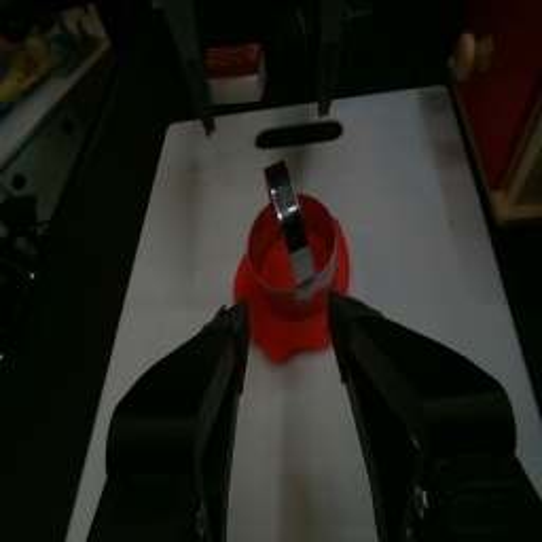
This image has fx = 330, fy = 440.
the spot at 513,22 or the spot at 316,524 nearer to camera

The spot at 316,524

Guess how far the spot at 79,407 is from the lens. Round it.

23 cm

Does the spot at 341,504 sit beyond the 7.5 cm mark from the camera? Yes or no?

Yes

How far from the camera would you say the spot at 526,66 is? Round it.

20 cm

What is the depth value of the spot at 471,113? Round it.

27 cm

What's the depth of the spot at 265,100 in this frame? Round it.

35 cm

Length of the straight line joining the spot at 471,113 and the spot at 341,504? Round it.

24 cm

